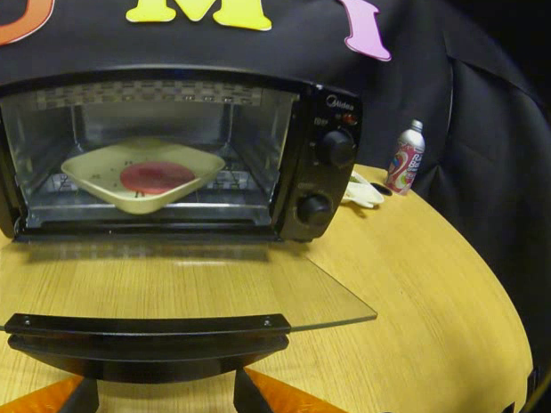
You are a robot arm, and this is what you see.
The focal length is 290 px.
Operator: Work out how far the point at column 371, row 113 is from the camera's viewpoint.
A. 337.7cm B. 83.5cm C. 167.9cm
Robot: B
Operator: Work out how far the point at column 401, row 263 is from the camera's viewpoint.
A. 19.0cm B. 4.9cm C. 37.1cm D. 9.7cm
Robot: C
Operator: Work out how far the point at column 119, row 392 is from the camera's viewpoint.
A. 19.2cm B. 28.3cm C. 13.0cm D. 41.7cm
Robot: C
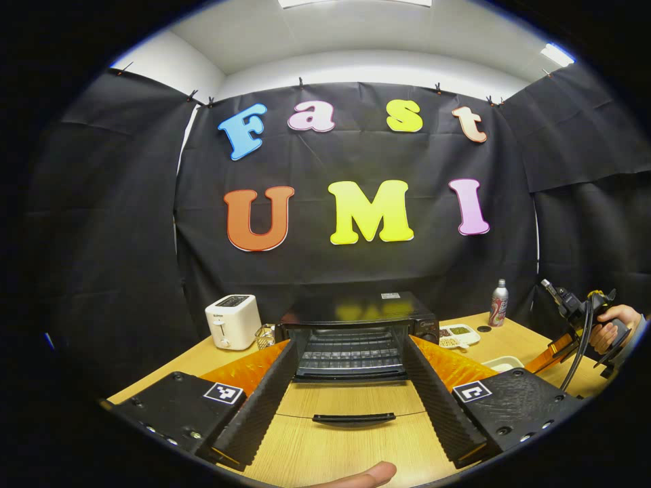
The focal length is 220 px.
Operator: Work out how far the point at column 344, row 249 is from the camera's viewpoint.
A. 49.7cm B. 164.2cm C. 90.4cm
Robot: C
Operator: Work out how far the point at column 407, row 184 is from the camera's viewpoint.
A. 61.9cm B. 131.2cm C. 90.2cm
Robot: C
Operator: Work out how far the point at column 452, row 367 is from the camera's viewpoint.
A. 8.4cm B. 25.3cm C. 14.6cm
Robot: A
